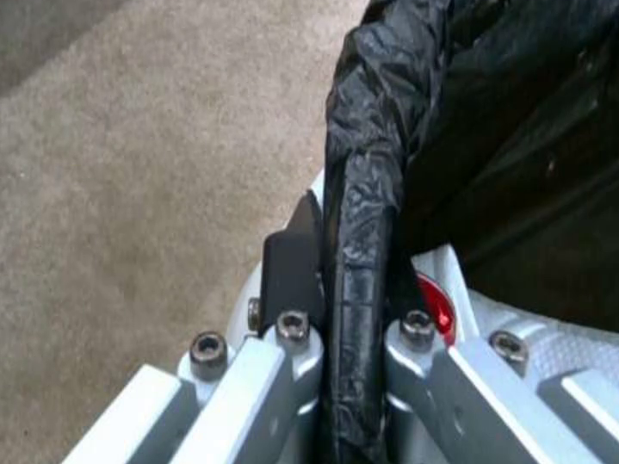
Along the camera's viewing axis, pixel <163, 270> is 44.8 centimeters out.
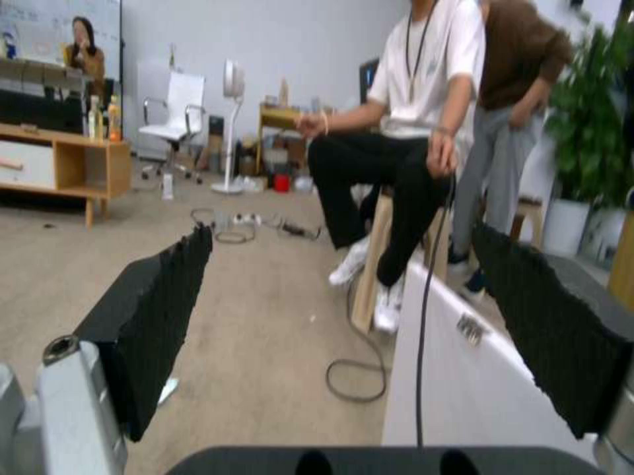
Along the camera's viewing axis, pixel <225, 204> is 296.6 centimeters out.
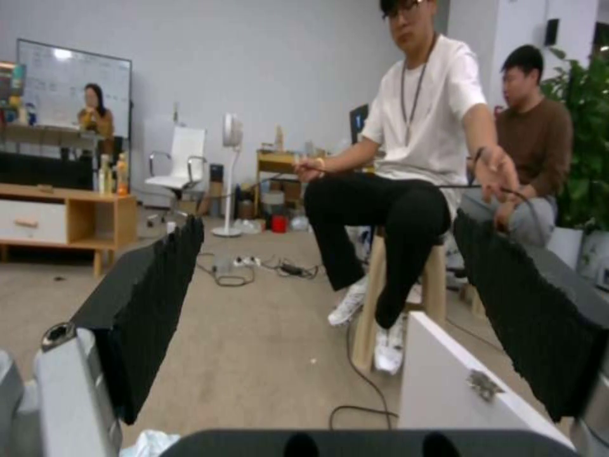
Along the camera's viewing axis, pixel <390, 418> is 103.5 centimeters out.
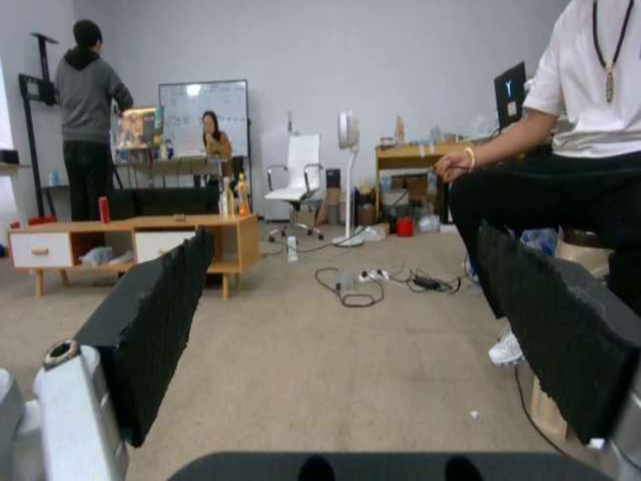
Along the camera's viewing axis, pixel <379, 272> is 236.9 centimeters out.
